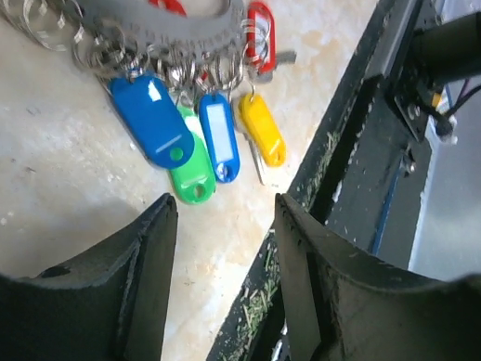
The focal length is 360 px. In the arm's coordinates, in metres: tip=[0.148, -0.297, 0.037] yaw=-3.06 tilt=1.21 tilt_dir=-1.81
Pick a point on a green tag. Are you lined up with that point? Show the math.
Green tag: pixel (193, 179)
Spot straight below the gripper: (186, 207)
Offset right in the image ≈ 0.003 m
Offset up in the image ≈ 0.013 m
Image right, in the arm's axes = (cos(yaw), sin(yaw)) = (cos(-3.06), sin(-3.06)) = (-0.997, -0.082)
Image up, in the arm's axes = (-sin(yaw), cos(yaw)) = (0.082, -0.997)
Move = offset right × image right + offset up × image up = 0.003 × (-0.997, -0.082) + 0.013 × (0.082, -0.997) = (-0.002, -0.013) m
Goal = tip + move = (0.148, -0.297) + (-0.002, -0.013) = (0.146, -0.310) m
Distance to move = √((-0.002)² + (-0.013)²) = 0.013 m
Lined up (within 0.02 m)? 0.013 < 0.02, so yes
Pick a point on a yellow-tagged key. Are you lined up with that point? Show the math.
Yellow-tagged key: pixel (261, 127)
Spot straight below the gripper: (186, 207)
Offset right in the image ≈ 0.049 m
Offset up in the image ≈ 0.048 m
Image right, in the arm's axes = (cos(yaw), sin(yaw)) = (cos(-3.06), sin(-3.06)) = (-0.997, -0.082)
Image up, in the arm's axes = (-sin(yaw), cos(yaw)) = (0.082, -0.997)
Move = offset right × image right + offset up × image up = 0.049 × (-0.997, -0.082) + 0.048 × (0.082, -0.997) = (-0.045, -0.052) m
Goal = tip + move = (0.148, -0.297) + (-0.045, -0.052) = (0.103, -0.349) m
Distance to move = √((-0.045)² + (-0.052)²) = 0.069 m
Lined up (within 0.02 m)? 0.069 ≥ 0.02, so no
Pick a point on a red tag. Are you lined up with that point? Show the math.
Red tag: pixel (261, 19)
Spot straight below the gripper: (186, 207)
Offset right in the image ≈ 0.053 m
Offset up in the image ≈ 0.122 m
Image right, in the arm's axes = (cos(yaw), sin(yaw)) = (cos(-3.06), sin(-3.06)) = (-0.997, -0.082)
Image up, in the arm's axes = (-sin(yaw), cos(yaw)) = (0.082, -0.997)
Move = offset right × image right + offset up × image up = 0.053 × (-0.997, -0.082) + 0.122 × (0.082, -0.997) = (-0.043, -0.126) m
Goal = tip + move = (0.148, -0.297) + (-0.043, -0.126) = (0.105, -0.423) m
Distance to move = √((-0.043)² + (-0.126)²) = 0.133 m
Lined up (within 0.02 m)? 0.133 ≥ 0.02, so no
